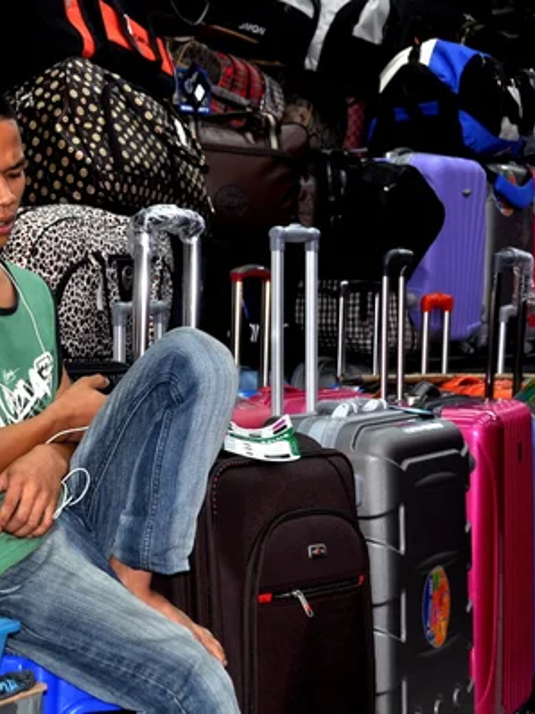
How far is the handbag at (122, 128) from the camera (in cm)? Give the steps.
Endpoints: (22, 141), (199, 143)
Physical size ≈ 31.5 cm
Size in pixels = √((199 − 22)² + (143 − 141)²) = 177 px
Focal length ≈ 2490 px
Depth = focal length × physical size / size in pixels = 2490 × 31.5 / 177 = 443.1 cm
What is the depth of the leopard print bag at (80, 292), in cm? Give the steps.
Endpoints: (2, 254), (172, 254)
Physical size ≈ 28.6 cm
Size in pixels = 172 − 2 = 170 px
Depth = focal length × physical size / size in pixels = 2490 × 28.6 / 170 = 418.9 cm
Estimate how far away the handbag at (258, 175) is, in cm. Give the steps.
Endpoints: (197, 137), (310, 137)
Physical size ≈ 23.0 cm
Size in pixels = 310 − 197 = 113 px
Depth = focal length × physical size / size in pixels = 2490 × 23.0 / 113 = 506.8 cm
